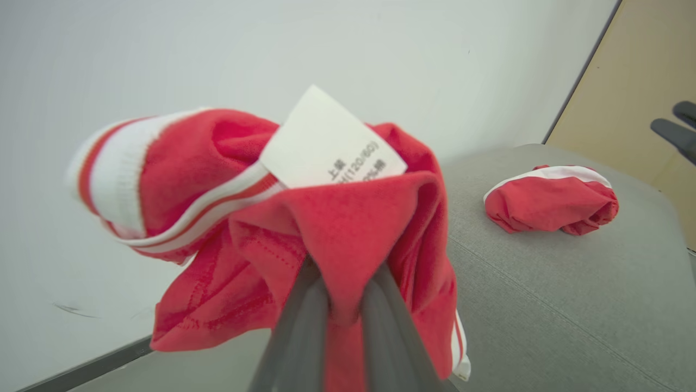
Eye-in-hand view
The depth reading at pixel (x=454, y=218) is 42.2 cm.
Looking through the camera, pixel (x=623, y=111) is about 121.1 cm away.
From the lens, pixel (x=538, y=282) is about 33.8 cm away.
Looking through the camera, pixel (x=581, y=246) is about 38.4 cm away.
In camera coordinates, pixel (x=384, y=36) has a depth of 44.4 cm.
